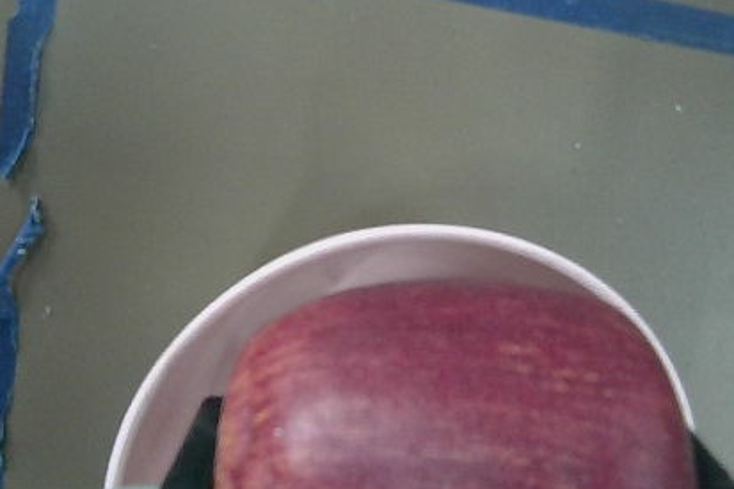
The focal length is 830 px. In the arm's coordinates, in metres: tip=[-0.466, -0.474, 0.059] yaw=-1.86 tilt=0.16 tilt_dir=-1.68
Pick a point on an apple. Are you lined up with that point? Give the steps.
Apple: pixel (455, 464)
Going straight down, the gripper lands at: (429, 437)
Error right in the image ≈ -0.006 m (as if seen from straight overhead; perspective puts the point's pixel right of the landing spot)
Error up in the image ≈ 0.016 m (as if seen from straight overhead; perspective puts the point's pixel below the landing spot)
Image right, in the arm's axes = (cos(yaw), sin(yaw)) = (cos(-1.86), sin(-1.86)) = (-0.285, -0.958)
Image up, in the arm's axes = (-sin(yaw), cos(yaw)) = (0.958, -0.285)
Move = error right × image right + error up × image up = -0.006 × (-0.285, -0.958) + 0.016 × (0.958, -0.285) = (0.017, 0.001) m
New position = tip + move = (-0.466, -0.474) + (0.017, 0.001) = (-0.449, -0.473) m
Distance to move = √(0.017² + 0.001²) = 0.017 m
Lined up (within 0.02 m)? 0.017 < 0.02, so yes
